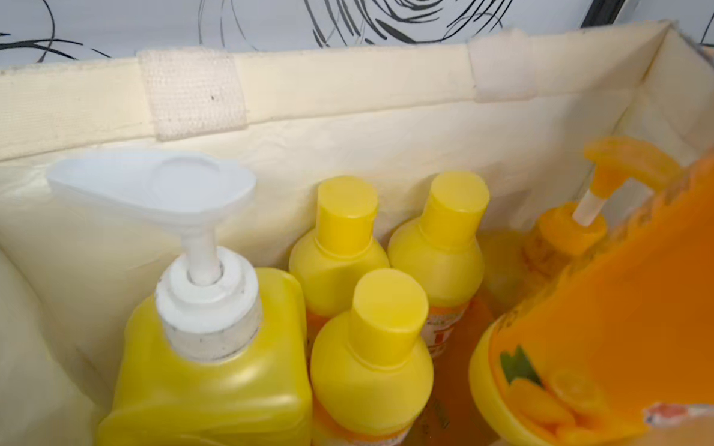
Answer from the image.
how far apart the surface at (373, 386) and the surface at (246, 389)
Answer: 4.9cm
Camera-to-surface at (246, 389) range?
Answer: 13.8cm
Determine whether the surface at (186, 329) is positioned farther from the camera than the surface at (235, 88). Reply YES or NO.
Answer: NO
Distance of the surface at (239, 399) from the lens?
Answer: 13.7cm
